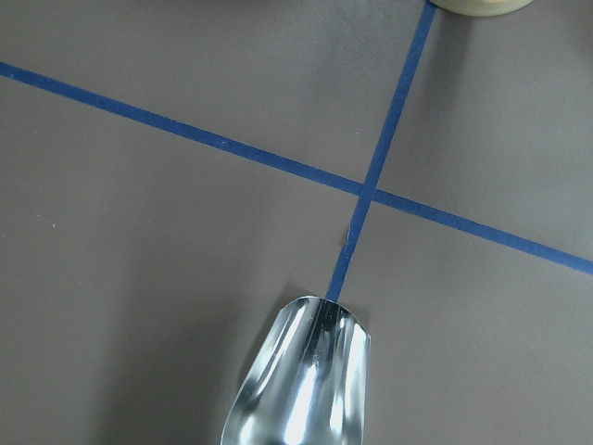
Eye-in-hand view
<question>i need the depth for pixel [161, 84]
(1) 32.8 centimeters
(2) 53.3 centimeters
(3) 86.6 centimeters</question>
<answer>1</answer>
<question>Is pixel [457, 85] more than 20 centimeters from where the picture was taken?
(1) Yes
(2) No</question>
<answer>1</answer>
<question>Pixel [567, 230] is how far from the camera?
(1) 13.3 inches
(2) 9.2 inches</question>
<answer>1</answer>
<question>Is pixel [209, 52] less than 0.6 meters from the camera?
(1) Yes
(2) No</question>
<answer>1</answer>
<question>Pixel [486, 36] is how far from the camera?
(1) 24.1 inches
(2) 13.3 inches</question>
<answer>2</answer>
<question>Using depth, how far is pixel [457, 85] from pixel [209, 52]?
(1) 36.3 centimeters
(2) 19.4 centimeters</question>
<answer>2</answer>
